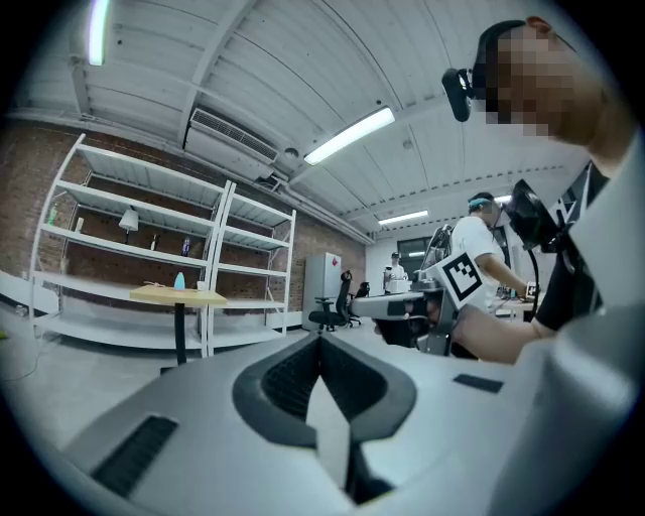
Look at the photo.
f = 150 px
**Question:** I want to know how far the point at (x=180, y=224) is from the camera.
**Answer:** 139.3 centimetres.

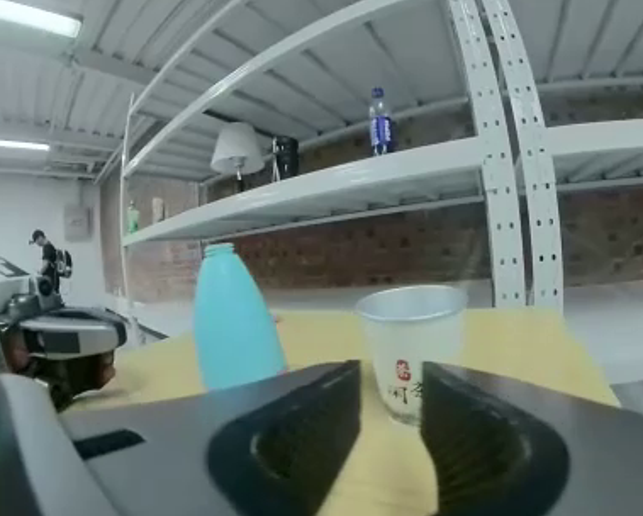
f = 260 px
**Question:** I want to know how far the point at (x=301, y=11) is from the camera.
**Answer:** 81.8 centimetres.

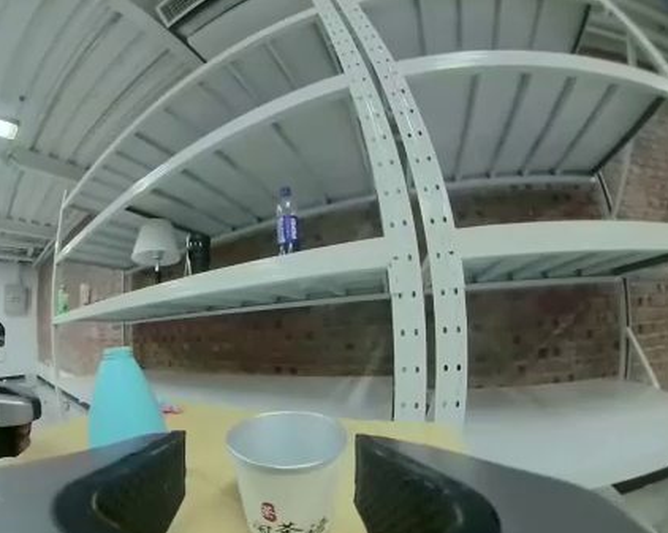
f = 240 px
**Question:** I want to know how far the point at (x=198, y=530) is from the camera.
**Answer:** 8.9 centimetres.

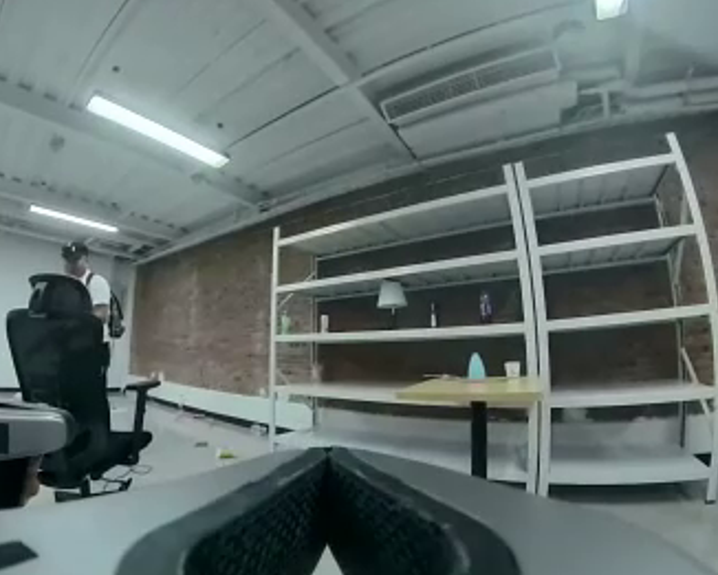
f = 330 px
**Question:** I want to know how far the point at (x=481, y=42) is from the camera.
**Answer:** 192.9 centimetres.

